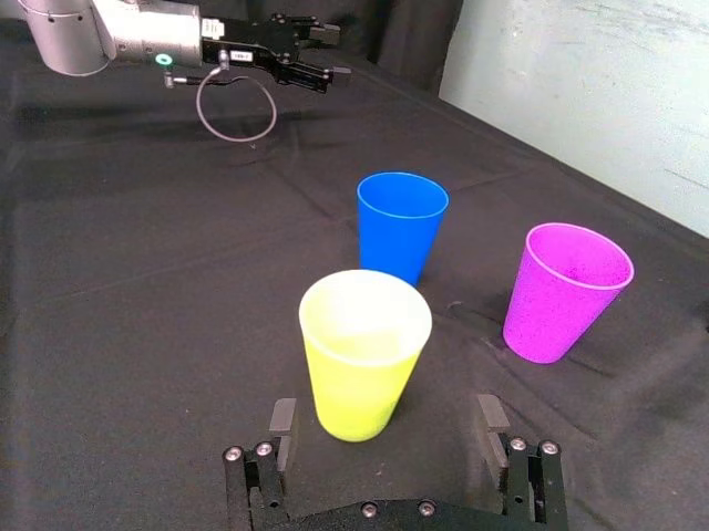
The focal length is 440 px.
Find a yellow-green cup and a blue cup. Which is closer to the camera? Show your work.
Yellow-green cup: pixel (366, 321), depth ~ 24.0 cm
Blue cup: pixel (402, 205), depth ~ 33.9 cm
Compare the depths: 24.0 < 33.9
Closer: yellow-green cup
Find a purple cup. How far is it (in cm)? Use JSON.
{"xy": [555, 299], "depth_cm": 25.7}
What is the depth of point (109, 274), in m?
0.336
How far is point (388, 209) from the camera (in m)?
0.340
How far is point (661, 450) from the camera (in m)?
0.261
